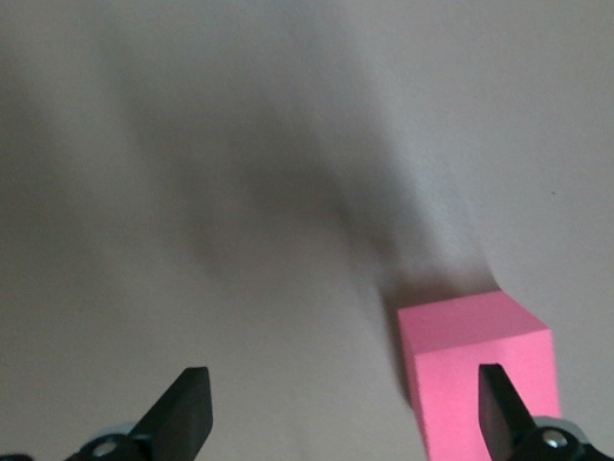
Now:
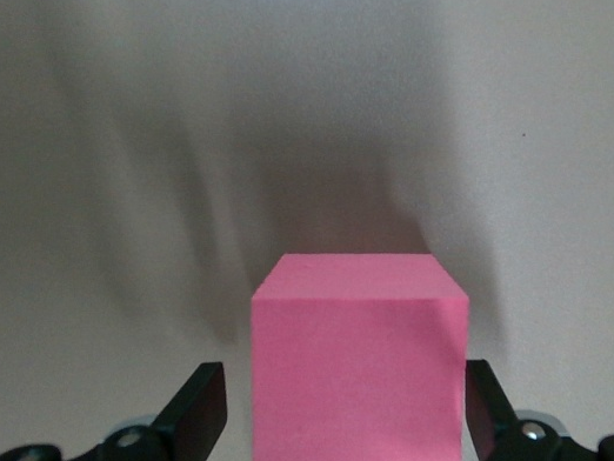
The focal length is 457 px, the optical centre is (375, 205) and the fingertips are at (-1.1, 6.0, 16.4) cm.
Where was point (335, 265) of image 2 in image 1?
[443, 315]
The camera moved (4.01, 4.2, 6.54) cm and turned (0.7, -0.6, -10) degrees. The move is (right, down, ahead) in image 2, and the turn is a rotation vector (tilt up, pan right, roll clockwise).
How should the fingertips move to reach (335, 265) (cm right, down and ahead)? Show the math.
In image 1: (443, 315)
Lens distortion: small
Corrected for the turn = (443, 315) rotated by (-0.7, 0.6, 10) degrees = (427, 332)
Disparity in x = 427 − 335 = 92 px
Pixels from centre = 427 − 375 = 52 px
Depth = (focal length × move right − pixels from centre × move ahead) ÷ disparity = (457 × 4.01 − 52 × 6.54) ÷ 92 = (1832.57 − 340.08) ÷ 92 = 1492.49 ÷ 92 = 16.2 cm
Right of the camera = (x − centre x) × depth ÷ focal length = (335 − 375) × 16.2 ÷ 457 = -1.4 cm
Down from the camera = (y − centre y) × depth ÷ focal length = (265 − 205) × 16.2 ÷ 457 = 2.1 cm
From the fingertips = (right, down, depth) − fingertips = (-1.4, 2.1, 16.2) − (-1.1, 6.0, 16.4) = (-0.3, -3.9, -0.2) cm
Would closing now pinch that exact spot? no
